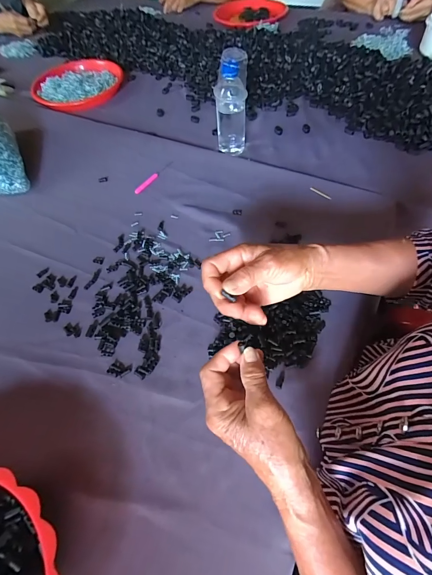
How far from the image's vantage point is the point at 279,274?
29.8 cm

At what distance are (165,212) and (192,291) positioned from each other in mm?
184

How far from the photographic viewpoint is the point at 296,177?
1.958ft

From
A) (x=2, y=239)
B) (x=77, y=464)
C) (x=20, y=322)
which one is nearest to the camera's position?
(x=77, y=464)

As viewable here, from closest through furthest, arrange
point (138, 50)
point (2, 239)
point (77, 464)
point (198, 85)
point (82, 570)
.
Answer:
point (82, 570)
point (77, 464)
point (2, 239)
point (198, 85)
point (138, 50)

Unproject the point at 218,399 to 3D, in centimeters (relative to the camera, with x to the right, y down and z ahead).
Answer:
(0.2, 9.5, 24.7)

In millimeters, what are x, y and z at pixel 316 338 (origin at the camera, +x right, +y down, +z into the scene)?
(139, 71, 403)

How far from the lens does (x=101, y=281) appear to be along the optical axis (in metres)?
0.478

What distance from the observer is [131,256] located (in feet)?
1.649

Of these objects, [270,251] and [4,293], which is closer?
[270,251]

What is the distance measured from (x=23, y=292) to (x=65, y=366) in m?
0.162

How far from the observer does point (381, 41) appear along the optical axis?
0.890 meters

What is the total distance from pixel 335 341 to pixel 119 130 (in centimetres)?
68.6

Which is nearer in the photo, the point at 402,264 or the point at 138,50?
the point at 402,264

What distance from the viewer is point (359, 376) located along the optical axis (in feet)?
1.037

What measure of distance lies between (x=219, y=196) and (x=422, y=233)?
1.118 ft

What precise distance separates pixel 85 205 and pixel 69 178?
11.1cm

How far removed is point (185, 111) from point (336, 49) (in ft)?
1.383

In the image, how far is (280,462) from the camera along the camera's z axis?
21.9cm

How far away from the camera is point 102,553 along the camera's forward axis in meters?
0.301

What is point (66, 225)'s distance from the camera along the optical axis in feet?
1.812

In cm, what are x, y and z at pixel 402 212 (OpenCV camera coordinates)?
(35.7, -14.4, 56.0)

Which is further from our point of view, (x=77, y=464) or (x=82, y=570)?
(x=77, y=464)
